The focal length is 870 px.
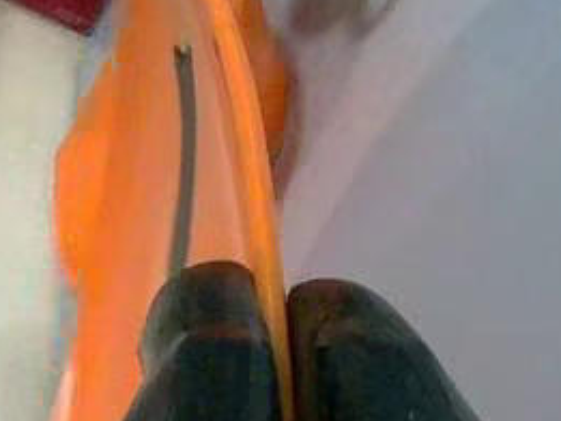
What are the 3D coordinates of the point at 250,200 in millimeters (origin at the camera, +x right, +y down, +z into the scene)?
(-4, -1, 99)

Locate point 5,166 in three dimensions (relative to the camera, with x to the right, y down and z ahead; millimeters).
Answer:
(-218, -34, 678)

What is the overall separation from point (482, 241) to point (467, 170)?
27 millimetres

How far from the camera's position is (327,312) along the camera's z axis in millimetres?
83

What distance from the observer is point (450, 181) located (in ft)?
0.882

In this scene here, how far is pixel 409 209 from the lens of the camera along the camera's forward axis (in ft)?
0.925

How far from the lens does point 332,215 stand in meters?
0.321

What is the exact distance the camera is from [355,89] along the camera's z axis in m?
0.343

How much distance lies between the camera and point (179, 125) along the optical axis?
7.60 inches

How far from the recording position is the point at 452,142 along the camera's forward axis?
0.276 meters

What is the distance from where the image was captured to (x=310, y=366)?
0.253 ft

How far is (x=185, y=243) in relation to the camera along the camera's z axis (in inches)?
7.30

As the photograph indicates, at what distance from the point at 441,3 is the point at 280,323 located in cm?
24.6

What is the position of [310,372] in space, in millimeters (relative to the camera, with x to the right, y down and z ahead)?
(3, 14, 76)

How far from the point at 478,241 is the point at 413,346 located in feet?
0.578
